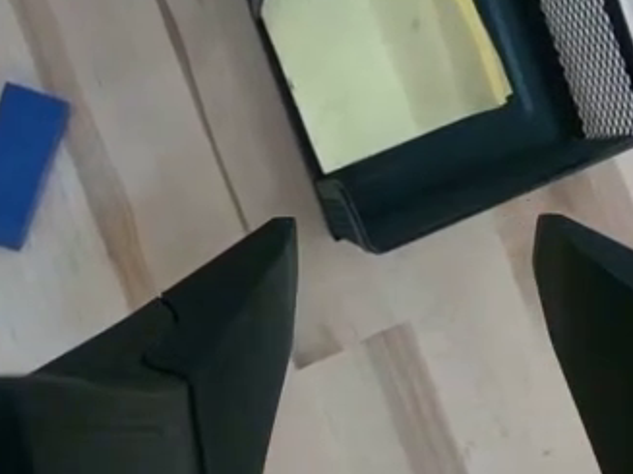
Q: Which direction, left or right, aligns the end effector with the small blue eraser-like block?
A: Left
Q: What is the remaining forward travel for the fingers to reach the small blue eraser-like block? Roughly is fine.
A: 9 cm
